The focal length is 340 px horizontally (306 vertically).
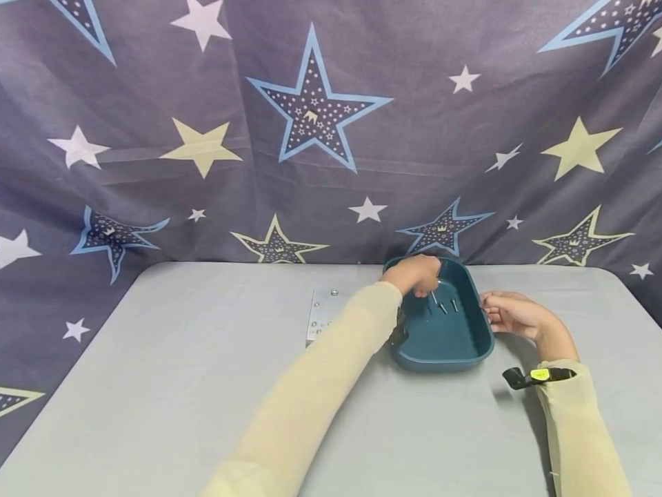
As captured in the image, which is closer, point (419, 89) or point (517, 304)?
point (419, 89)

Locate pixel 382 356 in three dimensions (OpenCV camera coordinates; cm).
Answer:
(8.6, 19.8, 54.8)

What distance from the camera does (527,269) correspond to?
66.8cm

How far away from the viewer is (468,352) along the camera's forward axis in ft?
1.741

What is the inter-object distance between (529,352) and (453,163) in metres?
0.377

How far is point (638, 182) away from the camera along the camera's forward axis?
52.5 cm

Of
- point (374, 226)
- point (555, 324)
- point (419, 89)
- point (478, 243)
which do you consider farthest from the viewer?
point (478, 243)

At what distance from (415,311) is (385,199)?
9.51 inches

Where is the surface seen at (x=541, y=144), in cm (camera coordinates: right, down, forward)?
(33.8, -18.6, 50.3)

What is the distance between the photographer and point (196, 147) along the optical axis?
536 millimetres

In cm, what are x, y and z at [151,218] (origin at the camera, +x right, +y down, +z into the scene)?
(-31.0, -5.7, 62.9)

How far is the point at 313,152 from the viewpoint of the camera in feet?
1.636

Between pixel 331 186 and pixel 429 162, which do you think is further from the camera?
pixel 331 186

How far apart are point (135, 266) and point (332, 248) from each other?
1.269ft

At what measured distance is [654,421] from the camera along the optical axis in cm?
43.1

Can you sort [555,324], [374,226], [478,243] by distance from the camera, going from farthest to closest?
[478,243], [374,226], [555,324]

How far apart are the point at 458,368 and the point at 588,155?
0.430 m

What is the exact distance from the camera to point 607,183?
0.509 meters

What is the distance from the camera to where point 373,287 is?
0.430 metres

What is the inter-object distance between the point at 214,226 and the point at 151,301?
190 millimetres

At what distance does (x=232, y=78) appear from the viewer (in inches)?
18.62

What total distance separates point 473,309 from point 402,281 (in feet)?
0.781

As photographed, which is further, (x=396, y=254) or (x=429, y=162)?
(x=396, y=254)
